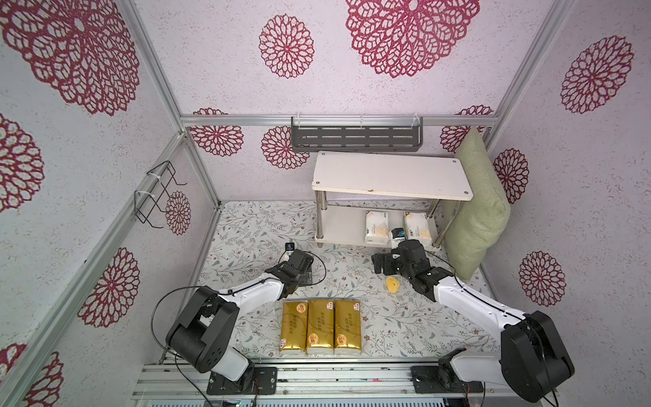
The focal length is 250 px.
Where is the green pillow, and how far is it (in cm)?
(475, 224), 77.5 cm
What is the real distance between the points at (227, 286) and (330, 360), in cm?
46.3
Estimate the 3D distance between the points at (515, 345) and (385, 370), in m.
0.460
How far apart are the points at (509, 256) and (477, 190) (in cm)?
34.4
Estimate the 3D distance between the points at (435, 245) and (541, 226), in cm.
32.4
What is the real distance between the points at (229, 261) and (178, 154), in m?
0.442
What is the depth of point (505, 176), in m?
0.954
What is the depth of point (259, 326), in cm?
86.4
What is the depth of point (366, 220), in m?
1.028
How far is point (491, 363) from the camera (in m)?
0.522
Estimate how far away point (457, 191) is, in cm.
78.4
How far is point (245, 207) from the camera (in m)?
1.230
